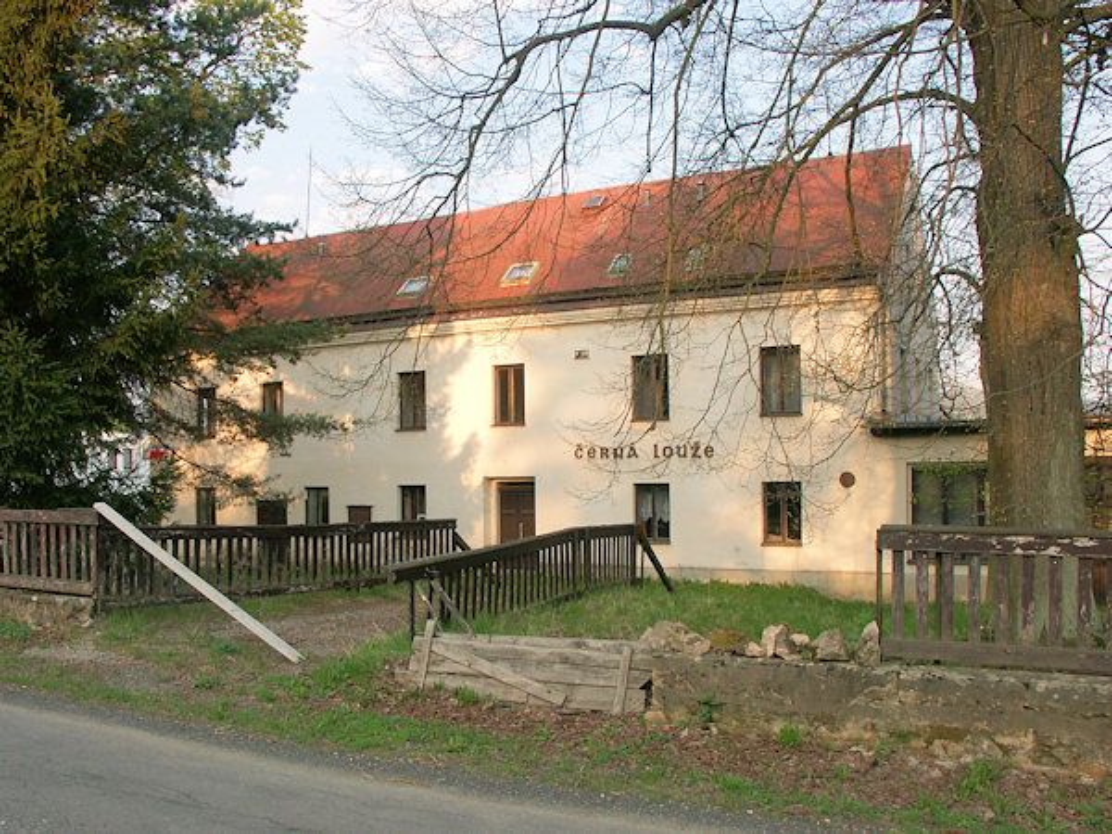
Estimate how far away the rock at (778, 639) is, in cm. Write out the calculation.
Edges: (783, 623), (783, 659)
Physical span: about 25.4 cm
Span in pixels = 659 - 623 = 36 px
Focal length: about 950 px
Depth = focal length * physical span / span in pixels = 950 * 25.4 / 36 = 670.3 cm
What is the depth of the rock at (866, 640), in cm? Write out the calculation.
Edges: (870, 621), (870, 666)
Physical span: about 30.9 cm
Span in pixels = 666 - 621 = 45 px
Depth = focal length * physical span / span in pixels = 950 * 30.9 / 45 = 652.3 cm
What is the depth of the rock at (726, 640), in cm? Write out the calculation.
Edges: (708, 637), (748, 641)
Physical span: about 29.7 cm
Span in pixels = sqrt((748 - 708)^2 + (641 - 637)^2) = 40 px
Depth = focal length * physical span / span in pixels = 950 * 29.7 / 40 = 705.4 cm
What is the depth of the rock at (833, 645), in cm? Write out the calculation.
Edges: (813, 645), (847, 645)
Physical span: about 23.5 cm
Span in pixels = 847 - 813 = 34 px
Depth = focal length * physical span / span in pixels = 950 * 23.5 / 34 = 656.6 cm
